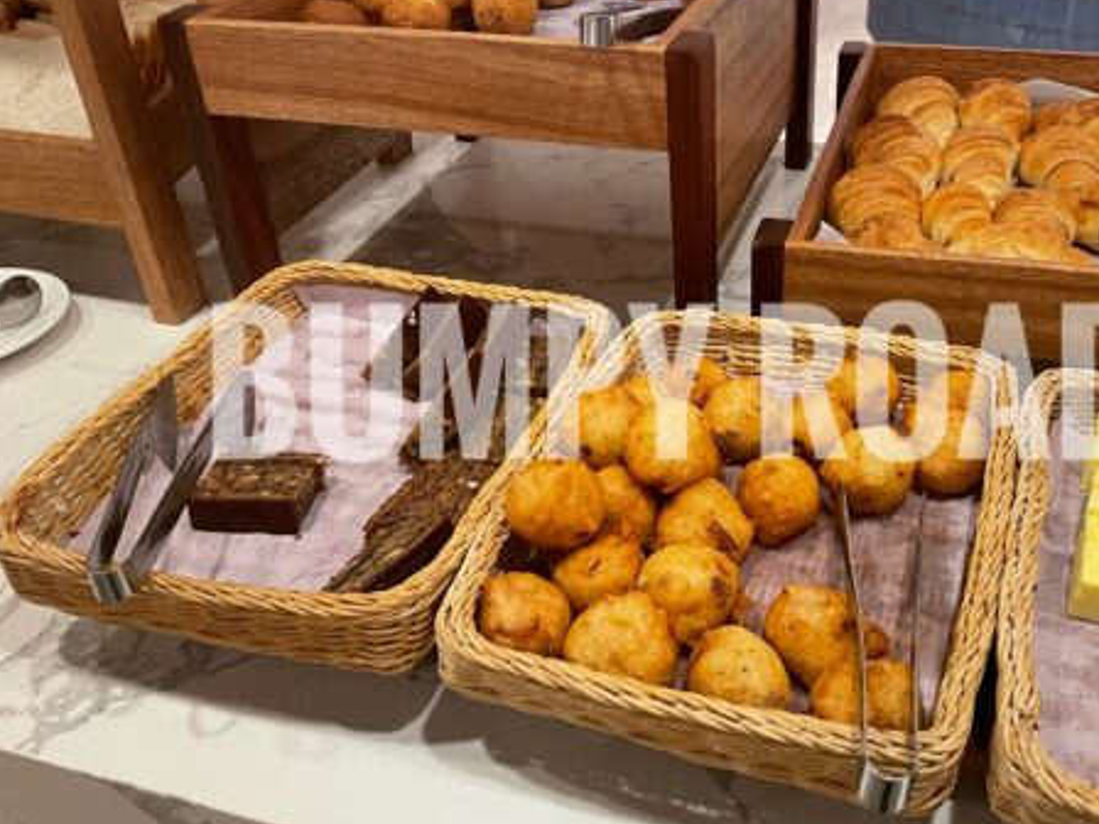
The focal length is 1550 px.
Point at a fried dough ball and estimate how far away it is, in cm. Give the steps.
Position in the image: (815, 631)
Opposite edges: (766, 616), (889, 648)
Apparent size = sqrt((889 - 766)^2 + (648 - 616)^2) = 127 px
Physical size ≈ 6.7 cm
Distance = focal length * physical size / apparent size = 1550 * 6.7 / 127 = 81.8 cm
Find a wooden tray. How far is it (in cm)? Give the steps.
Position in the image: (528, 79)
Opposite edges: (185, 84), (813, 64)
Apparent size = sqrt((813 - 185)^2 + (84 - 64)^2) = 628 px
Physical size ≈ 46.3 cm
Distance = focal length * physical size / apparent size = 1550 * 46.3 / 628 = 114.3 cm
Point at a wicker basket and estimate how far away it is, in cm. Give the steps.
Position in the image: (217, 602)
Opposite edges: (6, 572), (594, 356)
Apparent size = sqrt((594 - 6)^2 + (572 - 356)^2) = 626 px
Physical size ≈ 34.5 cm
Distance = focal length * physical size / apparent size = 1550 * 34.5 / 626 = 85.4 cm
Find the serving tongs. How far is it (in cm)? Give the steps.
Position in the image: (874, 773)
Opposite edges: (840, 486), (891, 812)
Apparent size = sqrt((891 - 840)^2 + (812 - 486)^2) = 330 px
Physical size ≈ 15.5 cm
Distance = focal length * physical size / apparent size = 1550 * 15.5 / 330 = 72.8 cm
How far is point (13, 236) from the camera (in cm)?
149.8
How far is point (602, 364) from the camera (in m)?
0.993
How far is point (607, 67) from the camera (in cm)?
107.7
